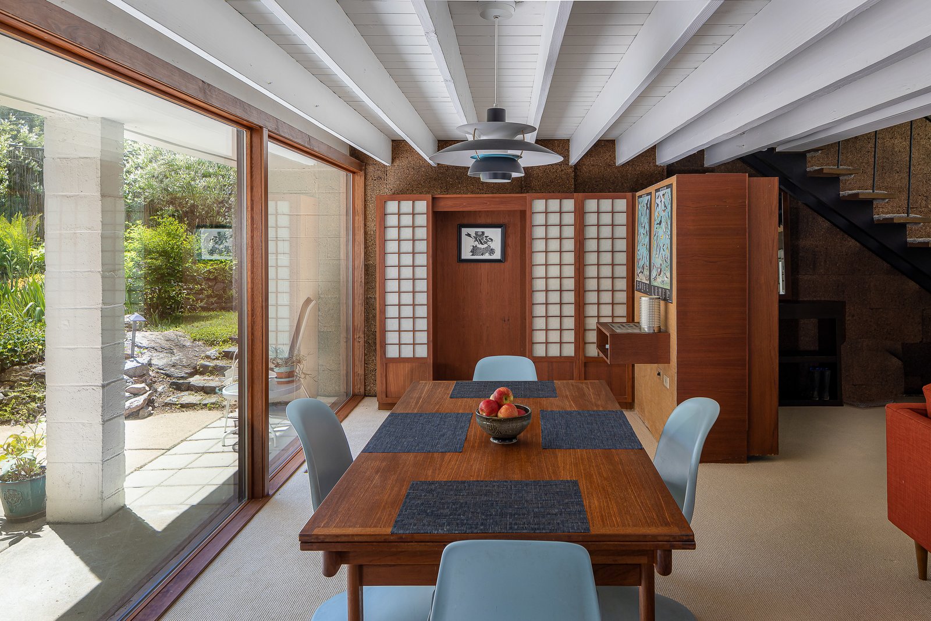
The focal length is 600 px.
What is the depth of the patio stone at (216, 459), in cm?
311.9
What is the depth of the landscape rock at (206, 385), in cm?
295.9
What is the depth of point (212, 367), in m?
3.016
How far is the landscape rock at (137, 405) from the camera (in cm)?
239.6
